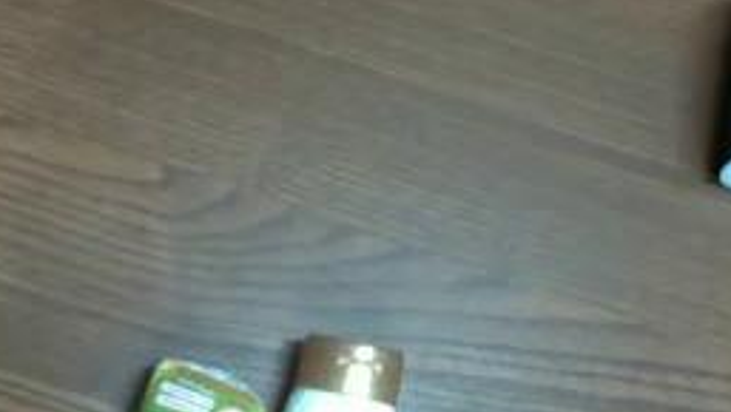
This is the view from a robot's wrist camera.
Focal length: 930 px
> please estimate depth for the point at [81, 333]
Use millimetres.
435
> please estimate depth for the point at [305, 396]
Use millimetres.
417
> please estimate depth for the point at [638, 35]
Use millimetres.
560
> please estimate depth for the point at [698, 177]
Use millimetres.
542
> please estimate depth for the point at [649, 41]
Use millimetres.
560
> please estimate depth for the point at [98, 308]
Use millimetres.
440
